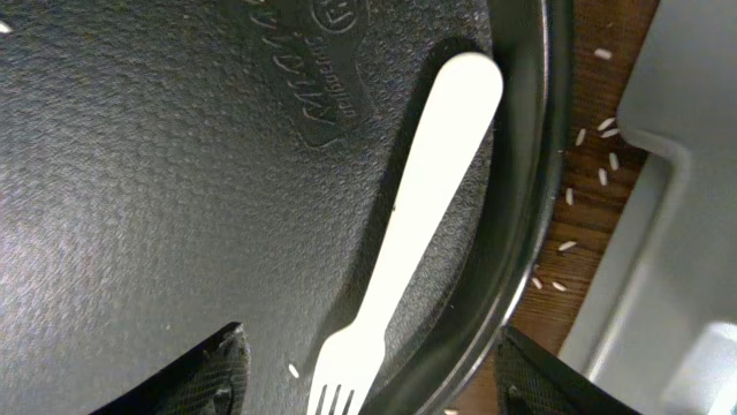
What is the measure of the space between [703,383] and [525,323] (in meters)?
0.068

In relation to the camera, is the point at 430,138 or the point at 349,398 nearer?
the point at 430,138

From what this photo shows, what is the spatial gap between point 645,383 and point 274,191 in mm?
132

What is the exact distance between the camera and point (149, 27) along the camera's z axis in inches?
4.37

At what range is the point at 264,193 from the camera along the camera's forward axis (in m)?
0.130

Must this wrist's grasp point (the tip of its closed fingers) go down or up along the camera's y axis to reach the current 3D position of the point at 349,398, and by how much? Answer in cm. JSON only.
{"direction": "down", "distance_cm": 4.7}

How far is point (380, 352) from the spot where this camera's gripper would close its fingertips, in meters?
0.064

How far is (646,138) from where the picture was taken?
0.404ft

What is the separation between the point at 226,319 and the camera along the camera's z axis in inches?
5.75

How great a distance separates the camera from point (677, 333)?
106mm

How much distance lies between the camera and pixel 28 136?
0.386 feet

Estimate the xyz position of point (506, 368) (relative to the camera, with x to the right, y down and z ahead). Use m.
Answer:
(0.032, 0.037, 0.086)

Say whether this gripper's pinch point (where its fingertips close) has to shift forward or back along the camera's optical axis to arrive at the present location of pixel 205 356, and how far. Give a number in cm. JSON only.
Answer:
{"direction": "back", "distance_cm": 2.2}

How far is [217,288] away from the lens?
0.141 meters

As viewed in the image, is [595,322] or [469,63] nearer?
[469,63]

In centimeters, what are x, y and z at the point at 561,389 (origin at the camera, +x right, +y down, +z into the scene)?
(3.3, 3.1, 6.3)

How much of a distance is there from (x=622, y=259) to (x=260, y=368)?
151 millimetres

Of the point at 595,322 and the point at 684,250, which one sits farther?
the point at 595,322

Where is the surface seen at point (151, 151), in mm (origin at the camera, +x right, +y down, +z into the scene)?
(-70, -18, 122)

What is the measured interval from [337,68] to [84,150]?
0.284 ft

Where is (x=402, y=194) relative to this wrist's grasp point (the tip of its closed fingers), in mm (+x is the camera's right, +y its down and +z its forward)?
(13, -39, 32)

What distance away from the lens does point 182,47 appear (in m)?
0.113

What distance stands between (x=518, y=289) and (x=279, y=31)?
12.0 centimetres

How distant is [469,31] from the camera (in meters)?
0.117

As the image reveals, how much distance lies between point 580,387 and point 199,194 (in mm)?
119
